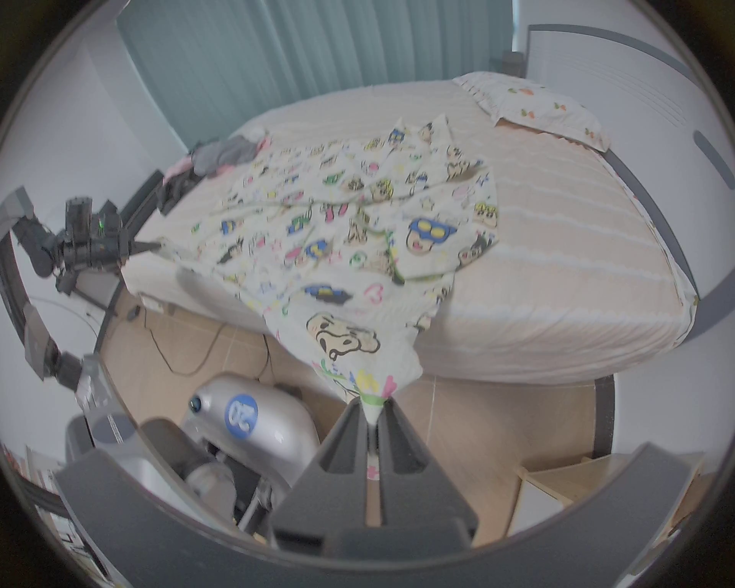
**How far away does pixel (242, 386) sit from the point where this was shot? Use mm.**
Around 393 millimetres.

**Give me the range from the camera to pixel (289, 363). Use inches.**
Around 25.5 inches.

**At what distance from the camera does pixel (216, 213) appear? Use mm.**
Around 355 millimetres.

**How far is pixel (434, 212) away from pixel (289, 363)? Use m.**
Around 0.645 metres.

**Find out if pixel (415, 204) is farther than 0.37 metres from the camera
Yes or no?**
No.

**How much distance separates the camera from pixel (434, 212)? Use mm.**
Around 257 millimetres.

